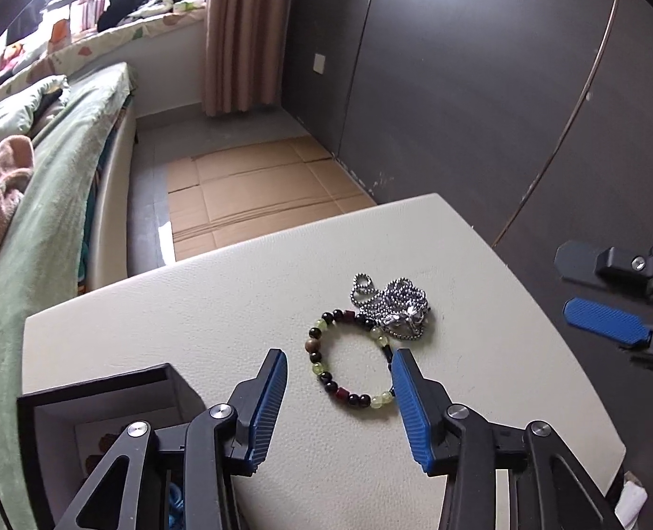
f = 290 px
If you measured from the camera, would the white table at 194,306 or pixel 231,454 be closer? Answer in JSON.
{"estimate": "pixel 231,454"}
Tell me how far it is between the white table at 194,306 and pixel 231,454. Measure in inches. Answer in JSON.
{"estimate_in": 5.7}
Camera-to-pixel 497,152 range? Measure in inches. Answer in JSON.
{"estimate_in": 20.5}
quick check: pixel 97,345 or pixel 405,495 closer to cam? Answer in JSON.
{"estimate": "pixel 405,495"}
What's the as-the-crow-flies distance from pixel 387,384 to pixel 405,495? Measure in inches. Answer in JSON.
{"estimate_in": 2.9}
